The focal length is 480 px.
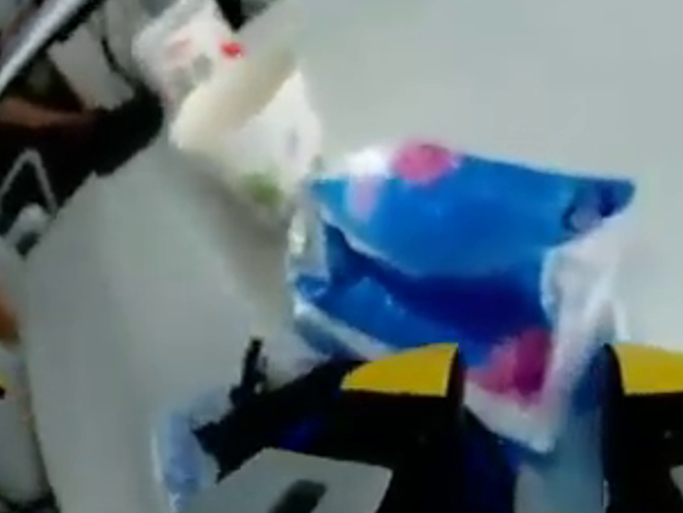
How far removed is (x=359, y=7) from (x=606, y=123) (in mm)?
256

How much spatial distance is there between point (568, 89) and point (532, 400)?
16.7cm

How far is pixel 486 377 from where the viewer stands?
16.0cm

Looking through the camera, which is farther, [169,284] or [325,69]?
[325,69]

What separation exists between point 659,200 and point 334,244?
141mm

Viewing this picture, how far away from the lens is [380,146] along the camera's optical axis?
0.870 feet

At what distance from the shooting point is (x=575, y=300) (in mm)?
125

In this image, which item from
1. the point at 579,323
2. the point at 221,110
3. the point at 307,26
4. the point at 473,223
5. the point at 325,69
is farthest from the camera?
the point at 307,26

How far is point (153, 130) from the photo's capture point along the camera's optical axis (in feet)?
1.34

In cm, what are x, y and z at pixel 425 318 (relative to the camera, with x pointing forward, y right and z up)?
(18.2, 3.1, -2.4)

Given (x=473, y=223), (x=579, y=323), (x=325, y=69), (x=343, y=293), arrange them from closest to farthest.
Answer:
(x=579, y=323), (x=473, y=223), (x=343, y=293), (x=325, y=69)

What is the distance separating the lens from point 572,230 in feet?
0.50

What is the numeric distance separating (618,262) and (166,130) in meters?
0.38

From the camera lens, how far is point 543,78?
23.3 centimetres

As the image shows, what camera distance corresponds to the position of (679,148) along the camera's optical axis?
17.2 centimetres

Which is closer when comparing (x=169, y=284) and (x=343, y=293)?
(x=343, y=293)

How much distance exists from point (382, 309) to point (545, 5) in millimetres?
230

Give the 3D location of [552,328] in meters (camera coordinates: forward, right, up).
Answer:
(0.136, 0.062, -0.024)

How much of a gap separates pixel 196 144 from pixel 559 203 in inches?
6.00

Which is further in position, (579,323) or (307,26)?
(307,26)

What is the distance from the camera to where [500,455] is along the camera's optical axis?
14.3 cm

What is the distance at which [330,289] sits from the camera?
0.21 meters

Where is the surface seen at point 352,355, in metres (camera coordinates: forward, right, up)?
(0.194, 0.003, -0.040)
